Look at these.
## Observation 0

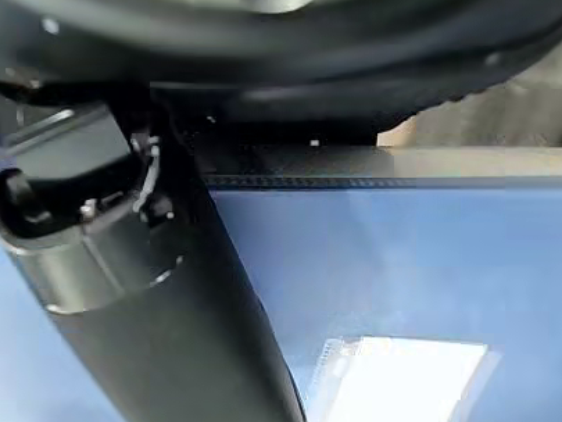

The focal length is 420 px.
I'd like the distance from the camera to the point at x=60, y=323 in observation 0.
5.6 centimetres
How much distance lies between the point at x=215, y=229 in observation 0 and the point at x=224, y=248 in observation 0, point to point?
0.4 centimetres
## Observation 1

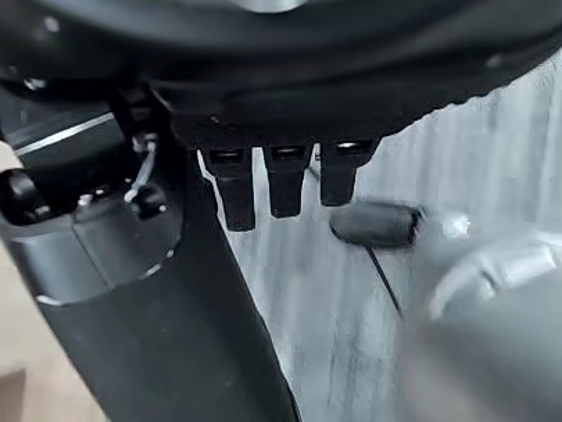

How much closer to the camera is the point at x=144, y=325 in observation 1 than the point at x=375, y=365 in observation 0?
5.2 centimetres
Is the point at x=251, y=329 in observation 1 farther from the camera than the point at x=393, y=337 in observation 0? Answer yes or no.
no
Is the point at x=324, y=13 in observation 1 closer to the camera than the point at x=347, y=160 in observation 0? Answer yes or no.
yes
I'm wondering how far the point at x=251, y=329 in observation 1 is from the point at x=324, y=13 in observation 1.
5.6 centimetres
